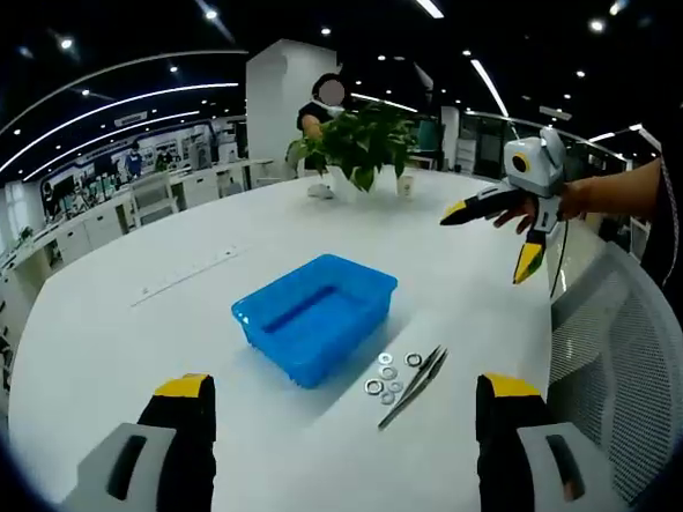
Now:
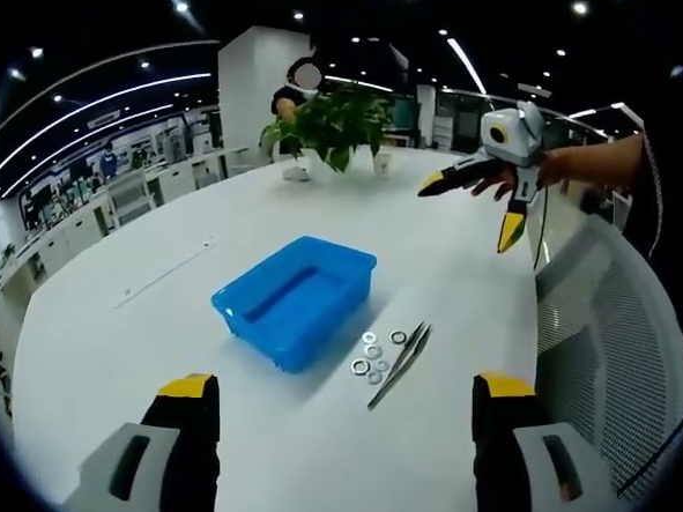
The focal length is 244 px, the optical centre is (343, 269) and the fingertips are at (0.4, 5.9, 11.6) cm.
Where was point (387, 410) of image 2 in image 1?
[397, 431]
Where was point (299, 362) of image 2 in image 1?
[315, 378]
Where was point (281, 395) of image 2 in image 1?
[294, 410]
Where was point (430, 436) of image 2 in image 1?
[438, 457]
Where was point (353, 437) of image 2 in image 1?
[361, 454]
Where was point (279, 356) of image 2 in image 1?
[294, 370]
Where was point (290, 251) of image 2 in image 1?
[312, 268]
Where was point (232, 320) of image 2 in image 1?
[250, 331]
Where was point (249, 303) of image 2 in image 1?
[267, 315]
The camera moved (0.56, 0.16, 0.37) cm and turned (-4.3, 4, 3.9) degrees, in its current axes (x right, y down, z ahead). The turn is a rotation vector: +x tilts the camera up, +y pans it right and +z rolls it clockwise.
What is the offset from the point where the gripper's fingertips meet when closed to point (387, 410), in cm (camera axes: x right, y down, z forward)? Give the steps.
In image 1: (397, 431)
Lens distortion: too large to triangulate
Estimated depth ≈ 18.6 cm
Right of the camera ≈ 3.8 cm
Down from the camera ≈ 12.5 cm
Offset = (right, down, depth) − fingertips = (3.8, 12.5, 18.6) − (0.4, 5.9, 11.6) = (3.4, 6.6, 7.0) cm
Between the fingers? no
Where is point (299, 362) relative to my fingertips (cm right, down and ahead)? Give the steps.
In image 1: (315, 378)
Lens distortion: small
With the camera's turn undone = (315, 378) rotated by (4.3, -4, -3.9) degrees = (305, 360)
Parallax in x = 305 − 299 = 6 px, too small to triangulate
Estimated depth ≈ 21.9 cm
Right of the camera ≈ -4.2 cm
Down from the camera ≈ 8.9 cm
Offset = (right, down, depth) − fingertips = (-4.2, 8.9, 21.9) − (0.4, 5.9, 11.6) = (-4.6, 3.0, 10.3) cm
Between the fingers? no
